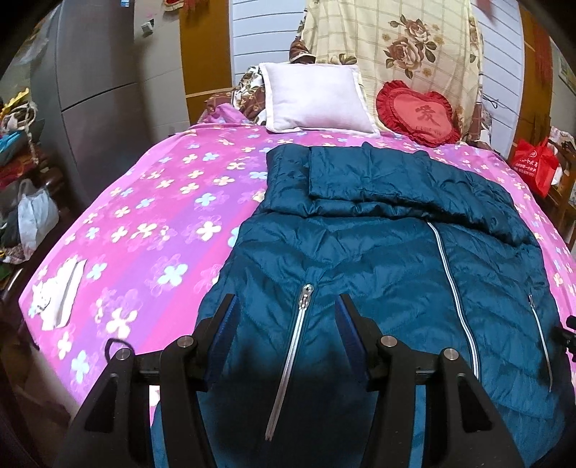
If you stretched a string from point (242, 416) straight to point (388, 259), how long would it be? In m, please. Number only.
0.212
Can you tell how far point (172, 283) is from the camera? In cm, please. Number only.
24.1
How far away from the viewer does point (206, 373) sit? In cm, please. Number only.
6.4
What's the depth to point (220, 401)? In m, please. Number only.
0.133
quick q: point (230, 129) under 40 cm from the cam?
no
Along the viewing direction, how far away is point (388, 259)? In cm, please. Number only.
22.9
